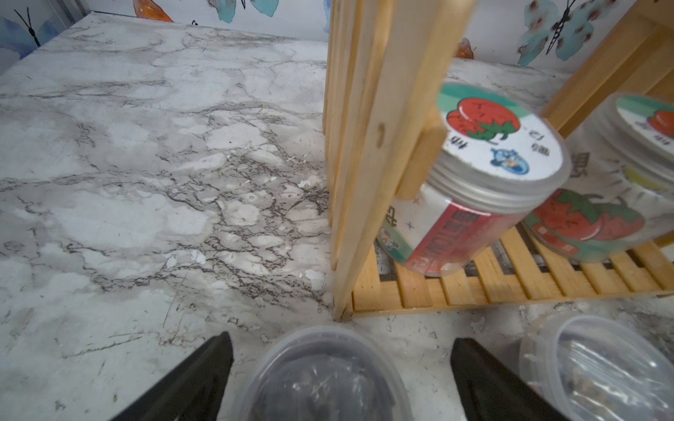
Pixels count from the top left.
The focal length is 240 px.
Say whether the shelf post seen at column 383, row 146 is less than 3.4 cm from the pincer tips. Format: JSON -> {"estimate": false}
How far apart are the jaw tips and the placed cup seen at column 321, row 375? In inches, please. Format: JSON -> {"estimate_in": 0.6}
